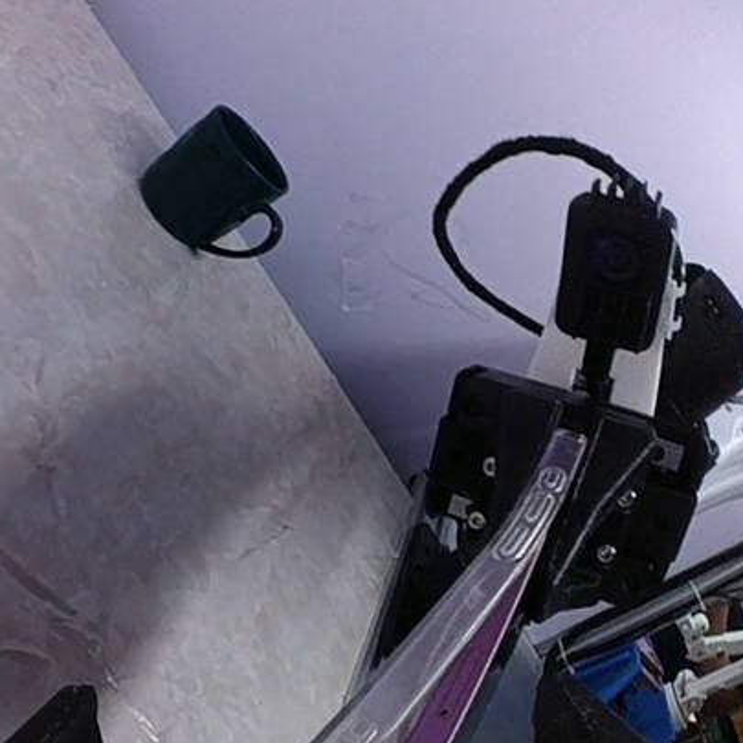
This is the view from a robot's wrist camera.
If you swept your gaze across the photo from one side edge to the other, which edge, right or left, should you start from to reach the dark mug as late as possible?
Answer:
right
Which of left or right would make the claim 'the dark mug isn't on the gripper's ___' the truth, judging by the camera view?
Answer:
right
